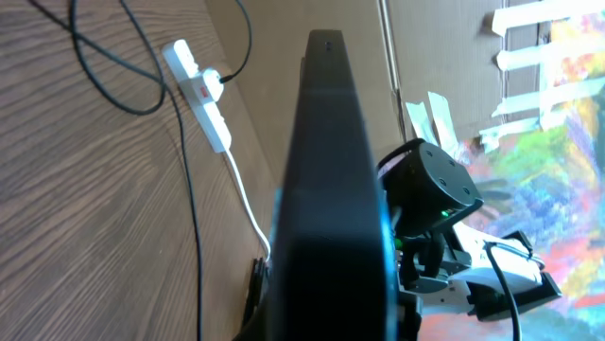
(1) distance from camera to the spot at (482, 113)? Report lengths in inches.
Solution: 36.3 inches
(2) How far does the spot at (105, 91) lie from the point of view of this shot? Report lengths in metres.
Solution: 0.331 metres
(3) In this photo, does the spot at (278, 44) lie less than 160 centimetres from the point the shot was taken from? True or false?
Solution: true
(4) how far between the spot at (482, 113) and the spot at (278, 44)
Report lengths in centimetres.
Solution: 63.9 centimetres
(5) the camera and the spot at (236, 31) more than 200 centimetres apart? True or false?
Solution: false
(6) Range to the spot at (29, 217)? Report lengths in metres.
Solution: 0.222 metres
